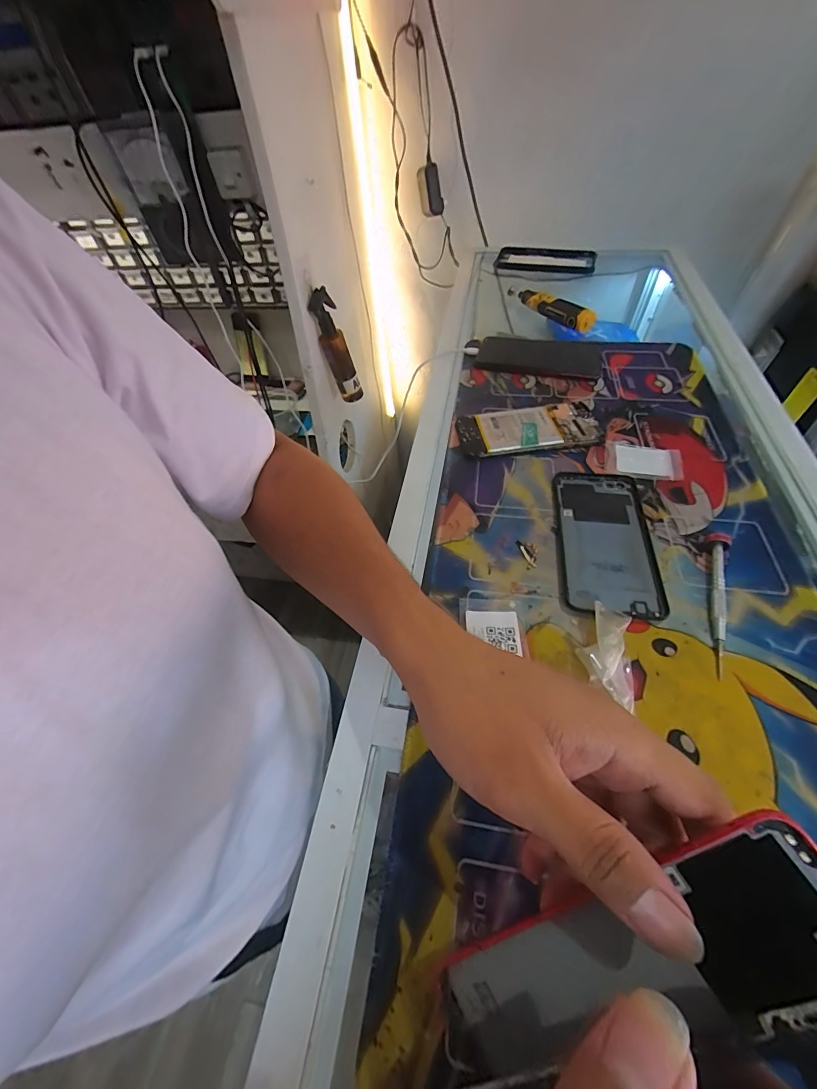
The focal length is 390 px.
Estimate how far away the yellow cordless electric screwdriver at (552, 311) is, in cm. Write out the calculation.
Opposite edges: (508, 289), (594, 325)
Physical size parallel to the image plane ≈ 14.2 cm
Size in the image = √((594 - 508)² + (325 - 289)²) = 93 px
Distance = focal length × physical size / size in the image = 390 × 14.2 / 93 = 59.5 cm
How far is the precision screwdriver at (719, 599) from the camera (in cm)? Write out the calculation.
Opposite edges: (719, 535), (719, 679)
Physical size parallel to the image plane ≈ 10.9 cm
Size in the image = 679 - 535 = 144 px
Distance = focal length × physical size / size in the image = 390 × 10.9 / 144 = 29.5 cm
